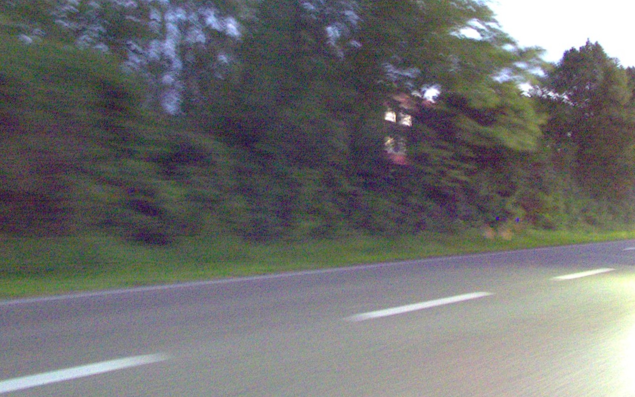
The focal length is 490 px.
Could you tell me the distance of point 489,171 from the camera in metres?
25.1

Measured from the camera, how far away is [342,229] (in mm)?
17280

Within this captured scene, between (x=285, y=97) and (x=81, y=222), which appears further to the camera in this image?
(x=285, y=97)

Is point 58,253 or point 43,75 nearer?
point 58,253

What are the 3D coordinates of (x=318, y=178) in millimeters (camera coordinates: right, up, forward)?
(22, 706, 18224)

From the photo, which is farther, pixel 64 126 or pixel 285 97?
pixel 285 97

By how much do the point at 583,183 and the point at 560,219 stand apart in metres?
6.16

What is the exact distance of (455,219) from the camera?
869 inches

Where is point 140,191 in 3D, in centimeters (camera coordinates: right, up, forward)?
(-458, 17, 1269)

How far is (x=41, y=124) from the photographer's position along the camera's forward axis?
1012 centimetres

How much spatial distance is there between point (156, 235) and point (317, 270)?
4.70m

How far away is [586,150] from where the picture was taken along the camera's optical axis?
115 ft

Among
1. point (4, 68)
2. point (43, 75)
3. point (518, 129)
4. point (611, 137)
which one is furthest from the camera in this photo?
point (611, 137)

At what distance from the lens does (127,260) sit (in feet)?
35.3

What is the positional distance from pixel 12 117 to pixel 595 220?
112 feet

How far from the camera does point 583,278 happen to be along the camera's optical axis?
10.2m

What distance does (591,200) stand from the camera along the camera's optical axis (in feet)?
109

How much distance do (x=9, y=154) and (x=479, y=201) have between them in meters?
19.4

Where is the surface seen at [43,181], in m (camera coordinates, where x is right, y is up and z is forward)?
(-6.19, 0.36, 11.10)

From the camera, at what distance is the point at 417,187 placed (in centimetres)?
2148

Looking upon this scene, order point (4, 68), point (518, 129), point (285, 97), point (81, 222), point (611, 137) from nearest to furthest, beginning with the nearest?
point (4, 68), point (81, 222), point (285, 97), point (518, 129), point (611, 137)

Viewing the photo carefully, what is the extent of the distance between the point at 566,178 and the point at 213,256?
26954 millimetres

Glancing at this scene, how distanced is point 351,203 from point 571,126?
24393mm
